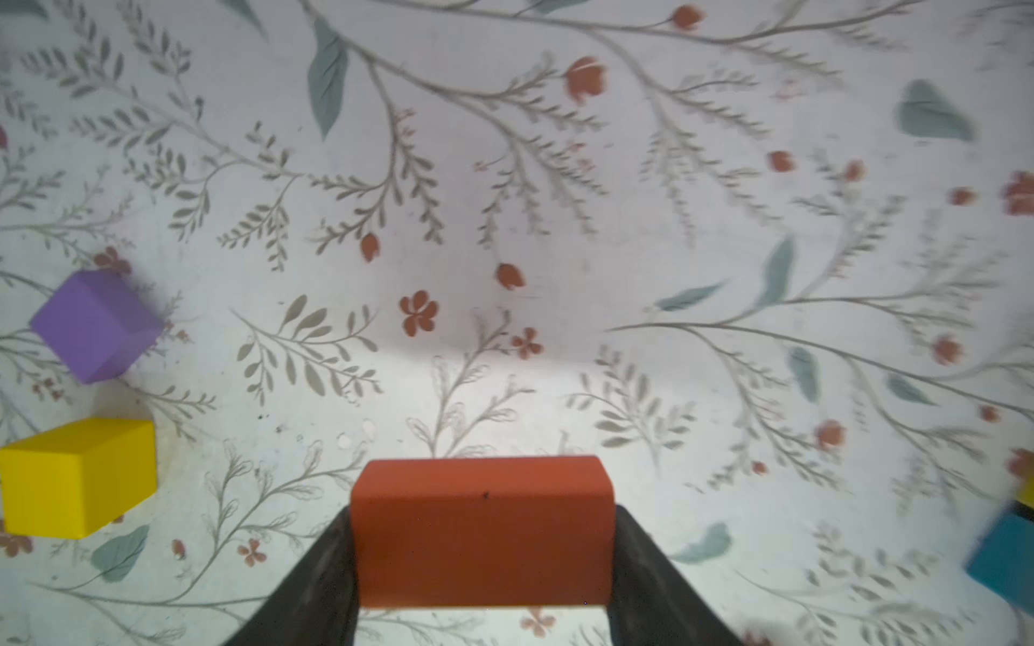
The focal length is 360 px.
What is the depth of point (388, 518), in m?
0.084
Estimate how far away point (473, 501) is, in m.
0.083
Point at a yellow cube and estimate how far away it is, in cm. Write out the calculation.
Position in the image: (77, 474)
Edge pixels: (75, 422), (81, 537)
Size in pixels = √((81 - 75)² + (537 - 422)²) = 115 px
Actual size ≈ 4.2 cm
Distance from the camera = focal length × actual size / size in pixels = 360 × 4.2 / 115 = 13.1 cm
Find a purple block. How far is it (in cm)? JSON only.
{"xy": [95, 324], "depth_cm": 13.6}
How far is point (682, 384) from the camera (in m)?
0.147
